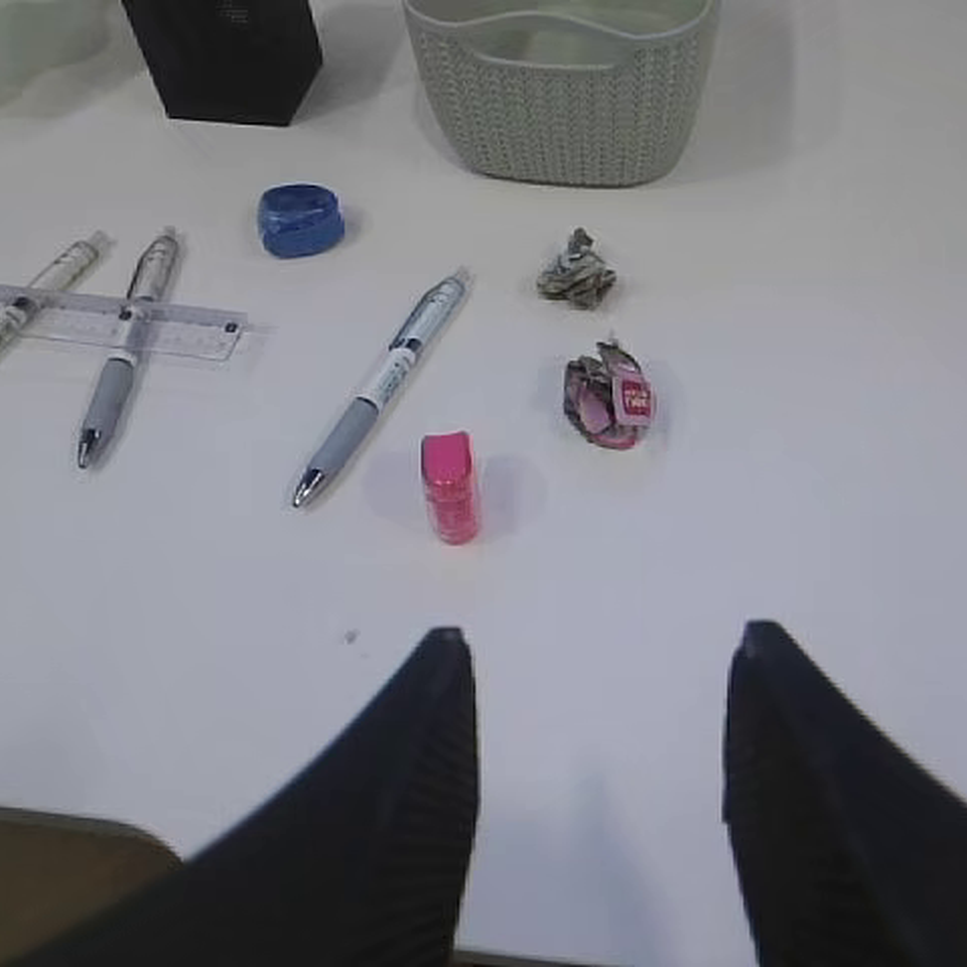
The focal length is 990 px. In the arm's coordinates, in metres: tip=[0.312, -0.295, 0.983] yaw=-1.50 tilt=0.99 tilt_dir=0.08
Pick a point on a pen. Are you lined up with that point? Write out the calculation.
Pen: pixel (434, 311)
Going straight down, the gripper lands at: (594, 908)
Error right in the image ≈ -0.071 m
Error up in the image ≈ 0.257 m
Image right, in the arm's axes = (cos(yaw), sin(yaw)) = (cos(-1.50), sin(-1.50)) = (0.071, -0.997)
Image up, in the arm's axes = (-sin(yaw), cos(yaw)) = (0.997, 0.071)
Move = error right × image right + error up × image up = -0.071 × (0.071, -0.997) + 0.257 × (0.997, 0.071) = (0.251, 0.089) m
Goal = tip + move = (0.312, -0.295) + (0.251, 0.089) = (0.563, -0.206) m
Length of the move = √(0.251² + 0.089²) = 0.266 m
Lined up (within 0.02 m)? 0.266 ≥ 0.02, so no
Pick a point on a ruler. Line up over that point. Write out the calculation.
Ruler: pixel (174, 331)
Going straight down, the gripper lands at: (594, 908)
Error right in the image ≈ -0.188 m
Error up in the image ≈ 0.247 m
Image right, in the arm's axes = (cos(yaw), sin(yaw)) = (cos(-1.50), sin(-1.50)) = (0.071, -0.997)
Image up, in the arm's axes = (-sin(yaw), cos(yaw)) = (0.997, 0.071)
Move = error right × image right + error up × image up = -0.188 × (0.071, -0.997) + 0.247 × (0.997, 0.071) = (0.233, 0.205) m
Goal = tip + move = (0.312, -0.295) + (0.233, 0.205) = (0.545, -0.090) m
Length of the move = √(0.233² + 0.205²) = 0.310 m
Lined up already (within 0.02 m)? 0.310 ≥ 0.02, so no
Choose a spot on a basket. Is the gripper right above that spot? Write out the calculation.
Basket: pixel (569, 91)
Going straight down, the gripper lands at: (594, 908)
Error right in the image ≈ -0.007 m
Error up in the image ≈ 0.352 m
Image right, in the arm's axes = (cos(yaw), sin(yaw)) = (cos(-1.50), sin(-1.50)) = (0.071, -0.997)
Image up, in the arm's axes = (-sin(yaw), cos(yaw)) = (0.997, 0.071)
Move = error right × image right + error up × image up = -0.007 × (0.071, -0.997) + 0.352 × (0.997, 0.071) = (0.350, 0.032) m
Goal = tip + move = (0.312, -0.295) + (0.350, 0.032) = (0.662, -0.263) m
Length of the move = √(0.350² + 0.032²) = 0.351 m
Lined up (within 0.02 m)? 0.351 ≥ 0.02, so no
